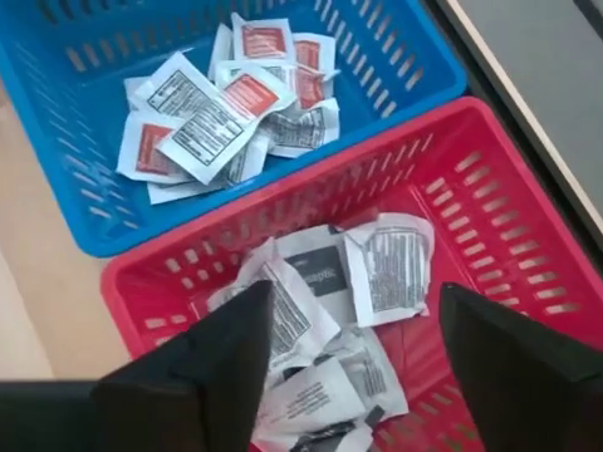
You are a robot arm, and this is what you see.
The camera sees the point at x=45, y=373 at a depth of 7 inches.
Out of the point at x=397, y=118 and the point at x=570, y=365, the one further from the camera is the point at x=397, y=118.
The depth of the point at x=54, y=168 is 5 inches.
